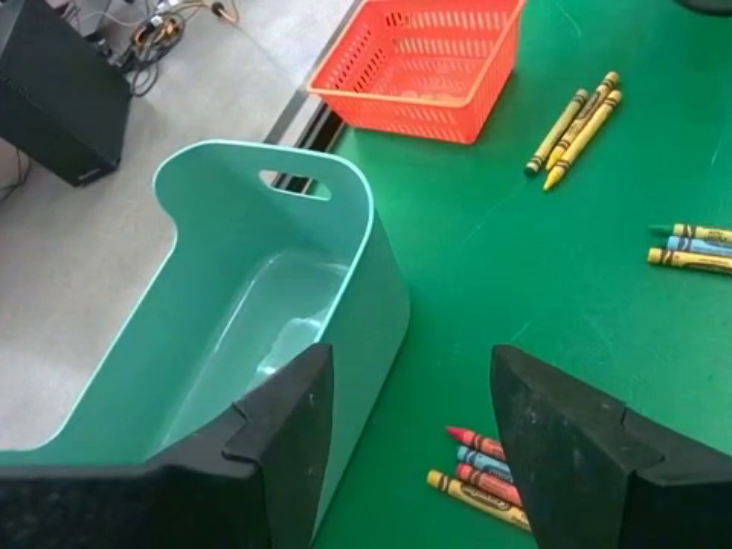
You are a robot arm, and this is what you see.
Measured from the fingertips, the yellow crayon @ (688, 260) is 24.9cm away.
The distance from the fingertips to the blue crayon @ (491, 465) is 19.6cm.
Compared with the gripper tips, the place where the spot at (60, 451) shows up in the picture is lower.
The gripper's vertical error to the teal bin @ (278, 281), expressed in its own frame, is 8.3cm down.
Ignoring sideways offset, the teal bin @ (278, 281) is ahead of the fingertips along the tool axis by 27.8cm.
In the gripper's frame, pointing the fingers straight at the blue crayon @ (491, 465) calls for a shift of 5.8cm to the right and 13.7cm down.
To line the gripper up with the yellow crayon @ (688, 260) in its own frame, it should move 17.5cm to the right and 3.1cm down.
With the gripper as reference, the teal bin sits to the left.
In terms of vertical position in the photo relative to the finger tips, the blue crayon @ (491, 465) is further down.
